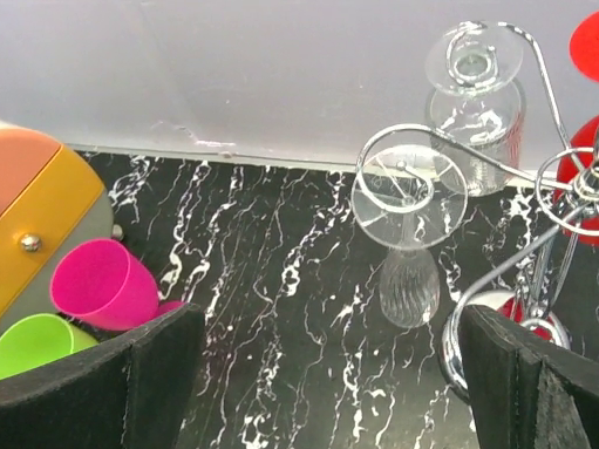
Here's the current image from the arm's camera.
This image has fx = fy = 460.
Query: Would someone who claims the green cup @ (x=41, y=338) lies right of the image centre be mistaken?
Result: Yes
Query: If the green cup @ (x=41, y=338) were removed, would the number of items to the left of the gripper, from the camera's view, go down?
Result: Yes
